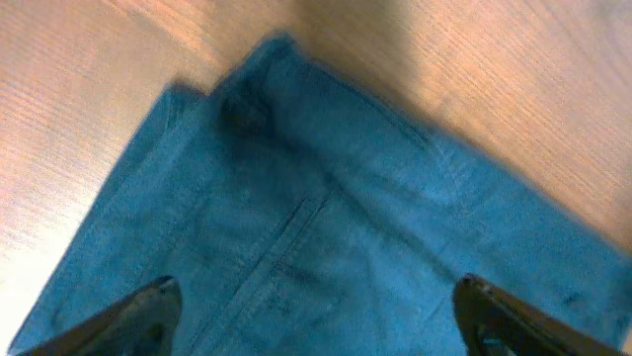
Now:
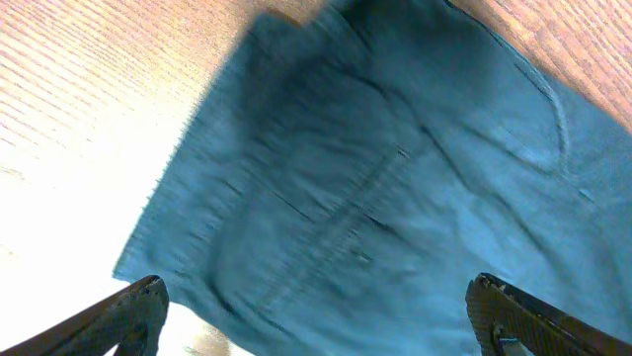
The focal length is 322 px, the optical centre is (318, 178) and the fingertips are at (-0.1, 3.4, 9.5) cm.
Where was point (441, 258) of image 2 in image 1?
[358, 298]
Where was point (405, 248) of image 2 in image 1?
[321, 291]
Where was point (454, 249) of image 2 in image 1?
[369, 287]
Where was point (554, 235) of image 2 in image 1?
[462, 264]
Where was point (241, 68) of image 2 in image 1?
[149, 137]
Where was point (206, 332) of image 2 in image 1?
out of view
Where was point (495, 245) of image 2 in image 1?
[408, 280]
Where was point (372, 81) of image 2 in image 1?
[275, 140]
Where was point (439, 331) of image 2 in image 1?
out of view
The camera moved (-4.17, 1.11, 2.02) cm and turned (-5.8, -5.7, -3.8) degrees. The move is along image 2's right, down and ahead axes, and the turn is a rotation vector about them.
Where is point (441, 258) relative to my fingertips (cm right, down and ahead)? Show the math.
Same point in image 1: (358, 298)
Lens distortion: small
Without the rotation = (358, 298) rotated by (5.8, 5.7, 3.8) degrees = (382, 267)
Shift in x = 382 - 441 = -59 px
Pixels from centre = 382 - 318 = 64 px
Depth = (focal length * move right - pixels from centre * move ahead) / shift = (322 * (-4.17) - 64 * 2.02) / (-59) = (-1342.74 - 129.28) / (-59) = -1472.02 / (-59) = 24.9 cm
Right of the camera = (x - centre x) * depth / focal length = (441 - 318) * 24.9 / 322 = 9.5 cm
Down from the camera = (y - centre y) * depth / focal length = (258 - 178) * 24.9 / 322 = 6.2 cm
From the fingertips = (right, down, depth) - fingertips = (9.5, 6.2, 24.9) - (-0.1, 3.4, 9.5) = (9.6, 2.8, 15.4) cm
Would the fingertips close on that exact spot? no
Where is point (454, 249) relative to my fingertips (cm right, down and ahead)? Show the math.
Same point in image 1: (369, 287)
Lens distortion: small
Without the rotation = (369, 287) rotated by (5.8, 5.7, 3.8) degrees = (394, 258)
Shift in x = 394 - 454 = -60 px
Pixels from centre = 394 - 318 = 76 px
Depth = (focal length * move right - pixels from centre * move ahead) / shift = (322 * (-4.17) - 76 * 2.02) / (-60) = (-1342.74 - 153.52) / (-60) = -1496.26 / (-60) = 24.9 cm
Right of the camera = (x - centre x) * depth / focal length = (454 - 318) * 24.9 / 322 = 10.5 cm
Down from the camera = (y - centre y) * depth / focal length = (249 - 178) * 24.9 / 322 = 5.5 cm
From the fingertips = (right, down, depth) - fingertips = (10.5, 5.5, 24.9) - (-0.1, 3.4, 9.5) = (10.6, 2.1, 15.4) cm
Would the fingertips close on that exact spot? no
